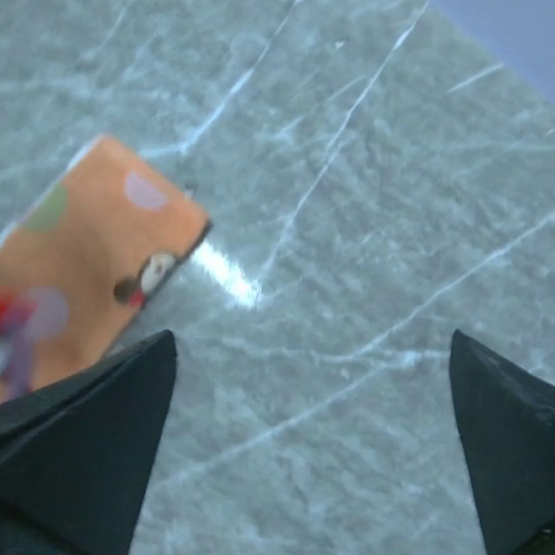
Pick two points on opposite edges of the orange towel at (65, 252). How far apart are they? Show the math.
Physical size ≈ 12.3 cm
Edge pixels: (26, 218), (135, 313)
Apparent size = √((135 − 26)² + (313 − 218)²) = 145 px
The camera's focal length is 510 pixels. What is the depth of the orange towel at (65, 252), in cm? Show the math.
Depth = focal length × physical size / apparent size = 510 × 12.3 / 145 = 43.3 cm
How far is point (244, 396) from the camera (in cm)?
40.8
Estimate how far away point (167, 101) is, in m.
0.447
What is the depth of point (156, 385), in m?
0.134
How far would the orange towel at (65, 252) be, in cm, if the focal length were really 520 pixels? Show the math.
Depth = focal length × physical size / apparent size = 520 × 12.3 / 145 = 44.1 cm
